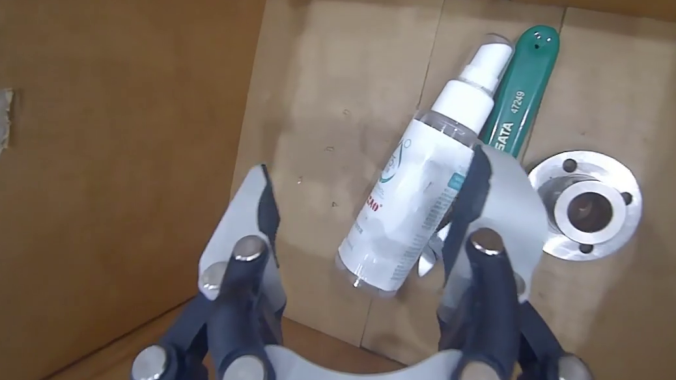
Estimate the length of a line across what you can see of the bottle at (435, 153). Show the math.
Actual size ~ 14.9 cm
Edge pixels: (360, 286), (502, 37)
Apparent size = sqrt((502 - 360)**2 + (286 - 37)**2) = 287 px
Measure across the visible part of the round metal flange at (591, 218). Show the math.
Actual size ~ 5.4 cm
Edge pixels: (577, 150), (600, 257)
Apparent size = sqrt((600 - 577)**2 + (257 - 150)**2) = 109 px
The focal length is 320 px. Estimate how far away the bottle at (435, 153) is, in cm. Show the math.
Distance = focal length * actual size / apparent size = 320 * 14.9 / 287 = 16.6 cm
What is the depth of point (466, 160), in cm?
15.3
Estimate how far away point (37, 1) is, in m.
0.105
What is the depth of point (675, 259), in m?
0.147
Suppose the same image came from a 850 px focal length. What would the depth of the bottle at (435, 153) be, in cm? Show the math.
Distance = focal length * actual size / apparent size = 850 * 14.9 / 287 = 44.1 cm
